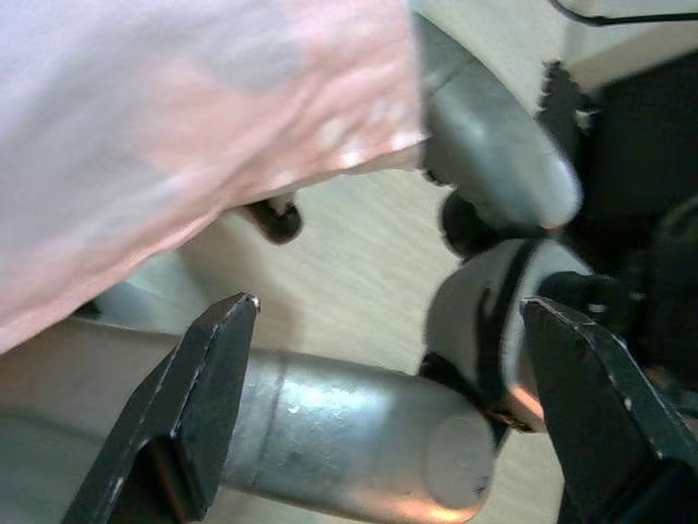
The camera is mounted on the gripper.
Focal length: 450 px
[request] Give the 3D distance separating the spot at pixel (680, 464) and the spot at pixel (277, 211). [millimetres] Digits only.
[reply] 610
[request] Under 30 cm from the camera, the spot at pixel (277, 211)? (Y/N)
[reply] N
